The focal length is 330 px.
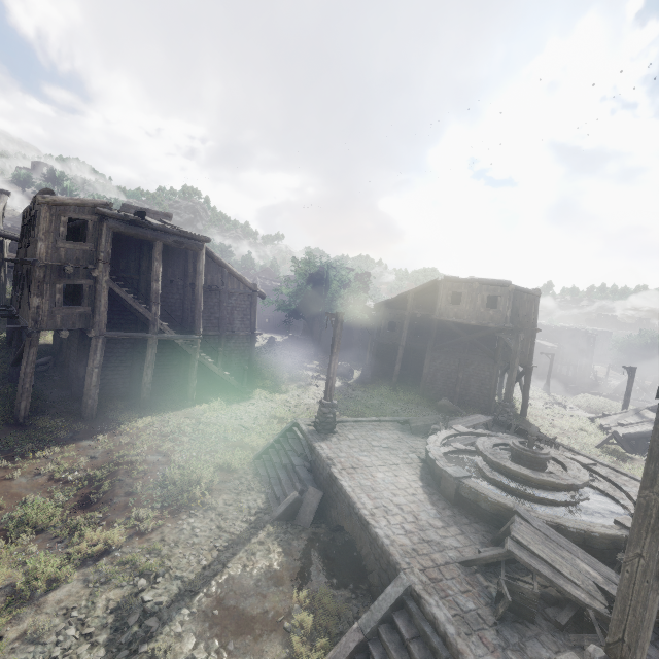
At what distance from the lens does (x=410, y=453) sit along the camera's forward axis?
40.1ft

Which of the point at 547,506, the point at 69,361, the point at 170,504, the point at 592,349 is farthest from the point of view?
the point at 592,349

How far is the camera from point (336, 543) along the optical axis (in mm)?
9289

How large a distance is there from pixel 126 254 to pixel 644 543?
20.9 metres

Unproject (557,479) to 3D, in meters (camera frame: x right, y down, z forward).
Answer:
(6.40, 4.20, 9.24)

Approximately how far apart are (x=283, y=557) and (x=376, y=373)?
973 inches

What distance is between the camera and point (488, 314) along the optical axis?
23.0 m

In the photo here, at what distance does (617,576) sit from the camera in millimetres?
6871

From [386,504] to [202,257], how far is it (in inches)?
604

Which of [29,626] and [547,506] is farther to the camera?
[547,506]

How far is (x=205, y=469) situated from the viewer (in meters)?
11.2

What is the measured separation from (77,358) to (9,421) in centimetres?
382

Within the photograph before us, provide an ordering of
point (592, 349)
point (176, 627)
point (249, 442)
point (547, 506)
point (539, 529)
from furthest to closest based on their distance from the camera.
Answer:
point (592, 349) > point (249, 442) > point (547, 506) > point (539, 529) > point (176, 627)

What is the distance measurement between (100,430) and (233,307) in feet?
34.5

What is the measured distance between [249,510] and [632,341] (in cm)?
8256

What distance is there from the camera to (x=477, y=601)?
6.16 metres

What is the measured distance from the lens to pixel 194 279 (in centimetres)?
2028

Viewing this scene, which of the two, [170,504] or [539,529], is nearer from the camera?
[539,529]

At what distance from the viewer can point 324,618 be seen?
705 centimetres

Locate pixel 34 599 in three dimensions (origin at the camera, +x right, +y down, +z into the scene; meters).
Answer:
(-5.96, 5.46, 6.66)

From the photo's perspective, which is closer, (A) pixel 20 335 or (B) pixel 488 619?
(B) pixel 488 619

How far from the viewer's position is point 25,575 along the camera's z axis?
725 centimetres

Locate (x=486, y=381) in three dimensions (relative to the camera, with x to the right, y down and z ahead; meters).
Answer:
(11.92, 3.95, 25.02)
